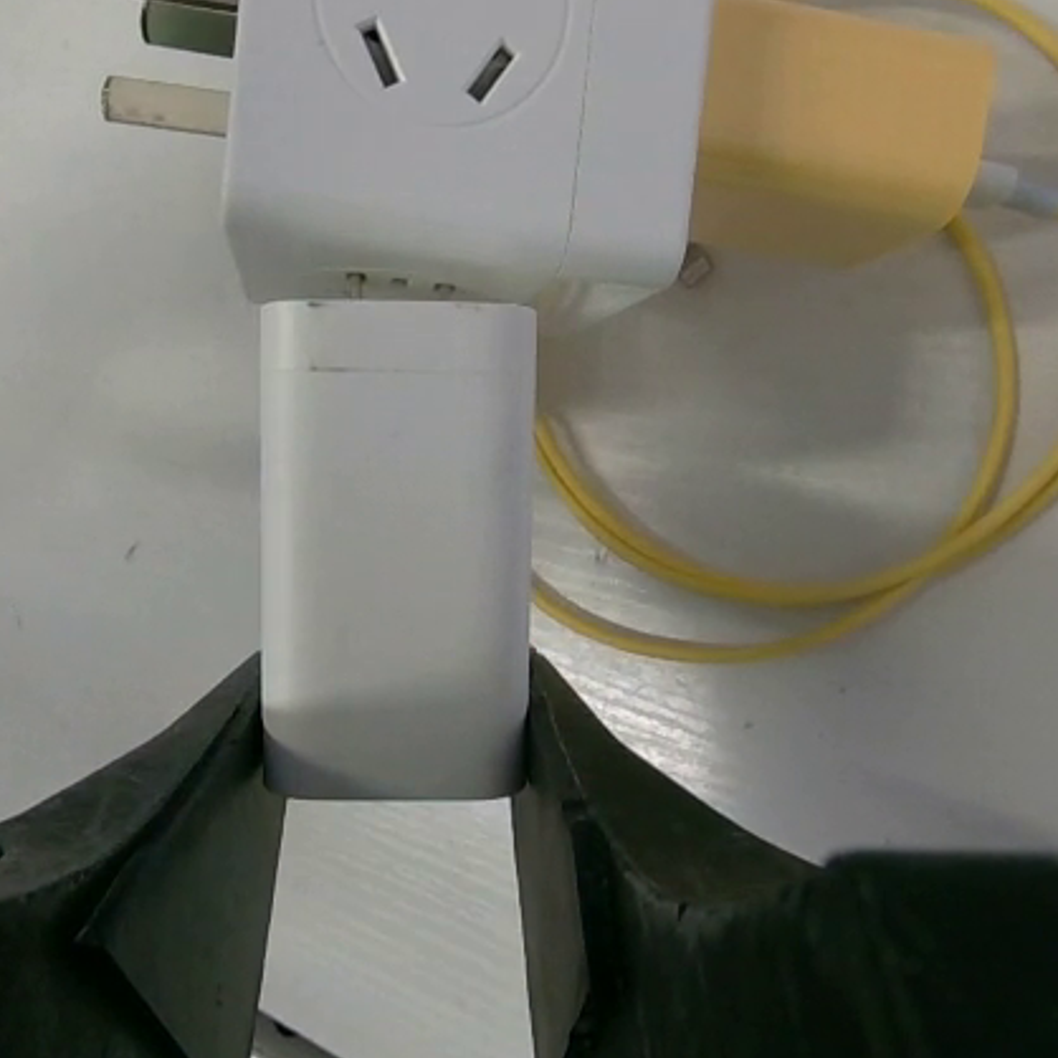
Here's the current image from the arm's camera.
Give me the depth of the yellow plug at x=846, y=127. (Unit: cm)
13.7 cm.
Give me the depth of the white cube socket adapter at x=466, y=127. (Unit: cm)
11.3 cm.
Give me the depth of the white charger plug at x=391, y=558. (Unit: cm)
11.2 cm.
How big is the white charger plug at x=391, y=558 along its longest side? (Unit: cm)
5.6 cm.
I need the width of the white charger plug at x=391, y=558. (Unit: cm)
3.1 cm.
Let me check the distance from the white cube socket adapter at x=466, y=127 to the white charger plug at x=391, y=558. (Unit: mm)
50 mm.
